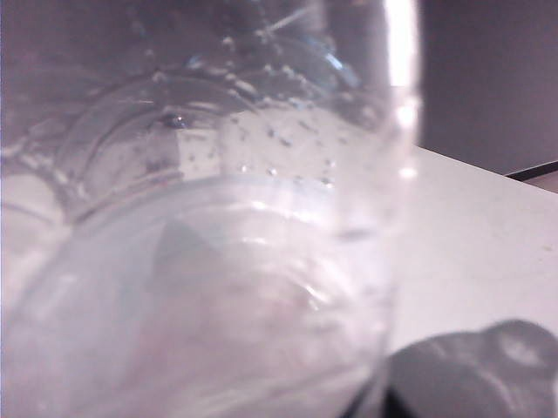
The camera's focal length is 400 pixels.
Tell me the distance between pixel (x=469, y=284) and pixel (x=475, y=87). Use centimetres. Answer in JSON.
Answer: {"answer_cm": 149}
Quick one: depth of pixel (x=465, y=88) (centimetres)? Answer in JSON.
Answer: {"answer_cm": 149}
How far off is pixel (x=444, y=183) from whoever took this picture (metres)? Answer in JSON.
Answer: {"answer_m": 0.35}
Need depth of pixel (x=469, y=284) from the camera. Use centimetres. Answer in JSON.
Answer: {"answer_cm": 24}
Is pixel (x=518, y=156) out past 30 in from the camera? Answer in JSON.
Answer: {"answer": true}
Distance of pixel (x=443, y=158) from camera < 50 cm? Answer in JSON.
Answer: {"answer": true}
